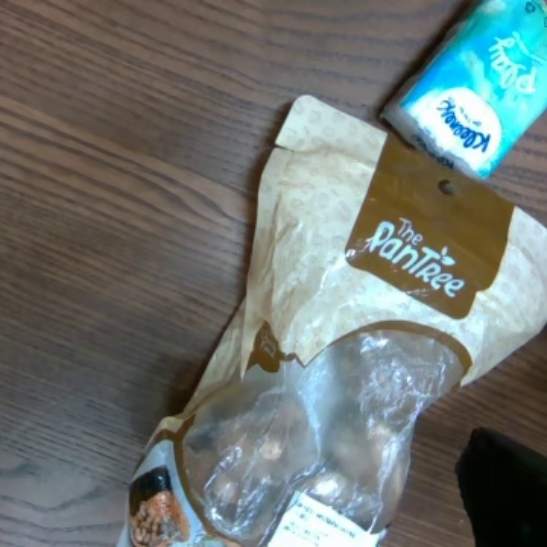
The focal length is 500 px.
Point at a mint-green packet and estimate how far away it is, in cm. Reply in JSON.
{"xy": [506, 63], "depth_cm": 20.7}
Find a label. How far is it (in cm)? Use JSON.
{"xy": [429, 236], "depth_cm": 20.4}
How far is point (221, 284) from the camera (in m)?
0.240
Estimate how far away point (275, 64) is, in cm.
23.1
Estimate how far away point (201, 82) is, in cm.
23.0
